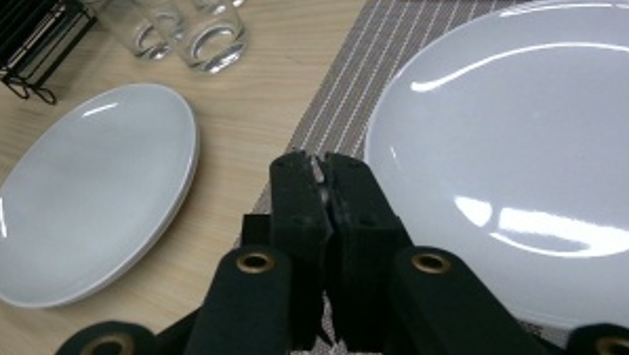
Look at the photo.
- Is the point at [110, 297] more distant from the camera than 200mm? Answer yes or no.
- yes
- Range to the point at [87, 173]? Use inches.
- Around 14.9in.
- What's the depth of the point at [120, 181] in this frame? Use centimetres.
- That's 35.8cm.
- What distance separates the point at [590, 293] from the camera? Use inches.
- The point at [590, 293] sits about 8.1in away.
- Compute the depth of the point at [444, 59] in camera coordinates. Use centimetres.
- Roughly 30.1cm from the viewpoint.
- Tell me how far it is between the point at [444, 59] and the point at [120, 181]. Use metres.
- Roughly 0.261m.
